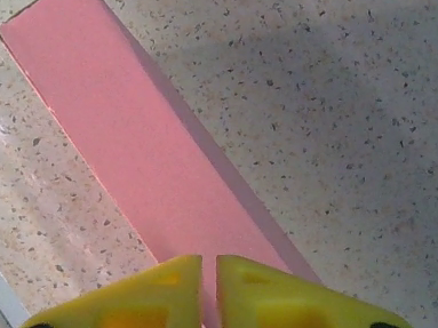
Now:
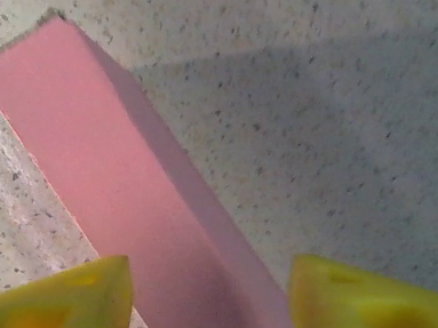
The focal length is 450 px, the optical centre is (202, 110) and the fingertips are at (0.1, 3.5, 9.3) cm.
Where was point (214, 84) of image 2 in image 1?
[226, 43]
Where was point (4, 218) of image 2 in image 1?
[26, 183]
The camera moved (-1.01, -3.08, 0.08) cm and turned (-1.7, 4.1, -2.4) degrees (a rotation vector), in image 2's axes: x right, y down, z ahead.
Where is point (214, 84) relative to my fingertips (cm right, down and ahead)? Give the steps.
In image 1: (226, 43)
Lens distortion: small
Corrected for the turn = (226, 43) rotated by (1.7, -4.1, 2.4) degrees = (197, 30)
Disparity in y = 30 - 84 = -54 px
Pixels from centre = 30 - 110 = -80 px
Depth = (focal length * move down - pixels from centre * move ahead) / disparity = (450 * (-3.08) - (-80) * 0.08) / (-54) = (-1386 - (-6.4)) / (-54) = -1379.6 / (-54) = 25.5 cm
Right of the camera = (x - centre x) * depth / focal length = (214 - 202) * 25.5 / 450 = 0.7 cm
Down from the camera = (y - centre y) * depth / focal length = (84 - 110) * 25.5 / 450 = -1.5 cm
From the fingertips = (right, down, depth) - fingertips = (0.7, -1.5, 25.5) - (0.1, 3.5, 9.3) = (0.6, -5.0, 16.2) cm
Between the fingers? no
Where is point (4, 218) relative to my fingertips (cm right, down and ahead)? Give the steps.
In image 1: (26, 183)
Lens distortion: small
Corrected for the turn = (26, 183) rotated by (1.7, -4.1, 2.4) degrees = (-14, 163)
Disparity in y = 163 - 218 = -55 px
Pixels from centre = 163 - 110 = 53 px
Depth = (focal length * move down - pixels from centre * move ahead) / disparity = (450 * (-3.08) - 53 * 0.08) / (-55) = (-1386 - 4.24) / (-55) = -1390.24 / (-55) = 25.3 cm
Right of the camera: about -11.3 cm
Down from the camera: about 6.1 cm
From the fingertips = (right, down, depth) - fingertips = (-11.3, 6.1, 25.3) - (0.1, 3.5, 9.3) = (-11.4, 2.6, 16.0) cm
Between the fingers? no
